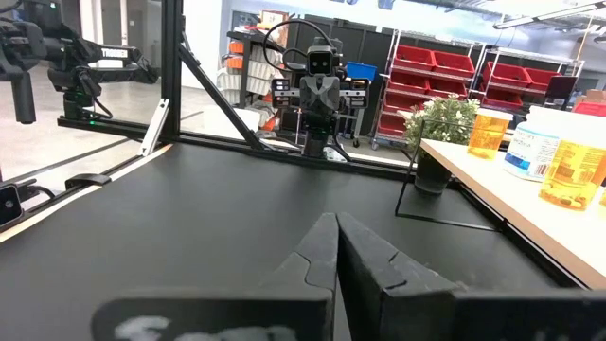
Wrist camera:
Would you say pixel (379,98) sits under 2000 millimeters away from the camera?
Nope.
Could you estimate how much farther pixel (496,89) is from the camera than pixel (310,140)?
3171 millimeters.
Assess if pixel (388,31) is at a larger distance from the camera than pixel (120,242).
Yep.
What's the distance between pixel (120,242) and pixel (496,89)?
4605 millimeters.
Distance of pixel (98,290) from the lens?
298 millimeters.
Estimate, in the real 3D scene, the distance from pixel (310,140) to pixel (98,290).
537 millimeters.
